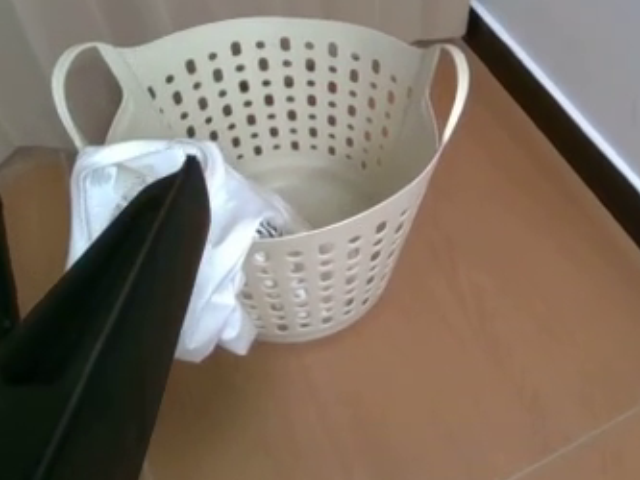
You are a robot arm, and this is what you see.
pixel (321, 386) z-depth: 35.5 in
estimated depth of pixel (14, 367): 4.1 in
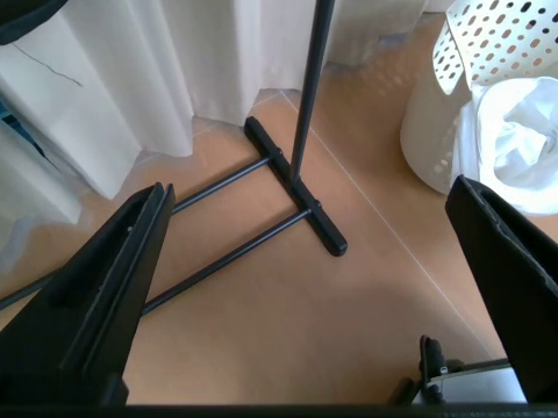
pixel (237, 110) z-depth: 35.5 in
estimated depth of pixel (201, 318): 31.4 in
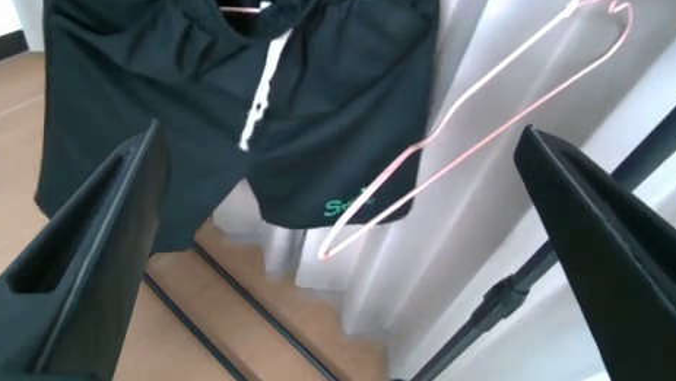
pixel (171, 27) z-depth: 18.4 in
estimated depth of pixel (232, 253): 55.9 in
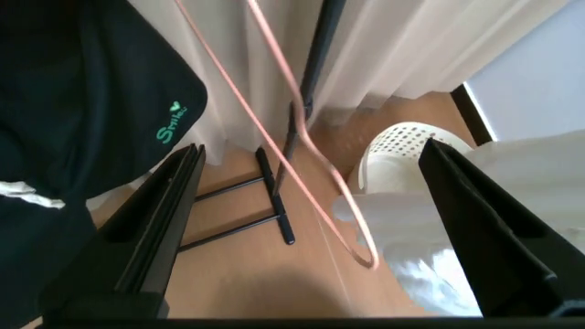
pixel (157, 128) z-depth: 21.8 in
estimated depth of pixel (407, 115): 54.8 in
